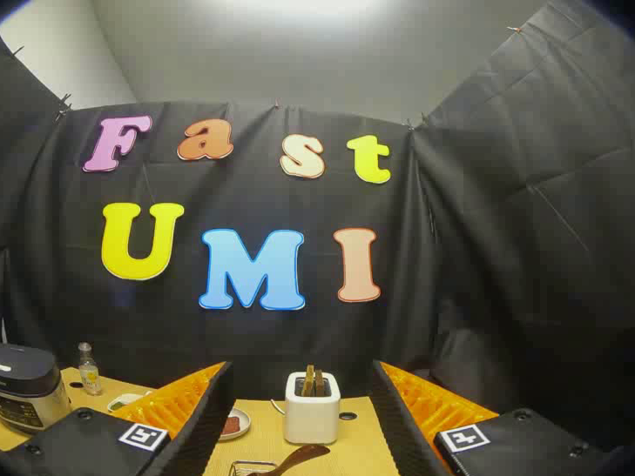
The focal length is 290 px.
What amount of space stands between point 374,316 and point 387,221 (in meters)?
0.434

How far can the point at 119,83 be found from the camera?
2.010 meters

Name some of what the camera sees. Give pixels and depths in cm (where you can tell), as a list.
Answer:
- brown wooden spoon (283,467)
- white square holder (312,408): 47.4 cm

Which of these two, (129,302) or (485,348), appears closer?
(485,348)

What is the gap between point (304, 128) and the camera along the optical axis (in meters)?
1.195

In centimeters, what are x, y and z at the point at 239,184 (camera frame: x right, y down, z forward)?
(-30.1, -23.6, 102.4)

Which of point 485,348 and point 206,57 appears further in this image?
point 206,57

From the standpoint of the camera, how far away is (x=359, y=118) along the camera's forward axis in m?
1.301

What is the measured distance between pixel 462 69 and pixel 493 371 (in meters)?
2.699

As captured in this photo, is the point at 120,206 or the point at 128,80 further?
the point at 128,80

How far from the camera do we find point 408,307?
3.197ft

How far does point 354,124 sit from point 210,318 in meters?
1.180

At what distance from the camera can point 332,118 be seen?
1.257 metres

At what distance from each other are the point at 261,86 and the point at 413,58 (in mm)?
1580

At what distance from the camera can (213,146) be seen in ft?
3.439

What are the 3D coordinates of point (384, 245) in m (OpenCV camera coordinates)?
(0.265, 0.034, 1.070)

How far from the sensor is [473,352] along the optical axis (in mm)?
720

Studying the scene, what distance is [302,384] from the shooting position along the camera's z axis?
593mm
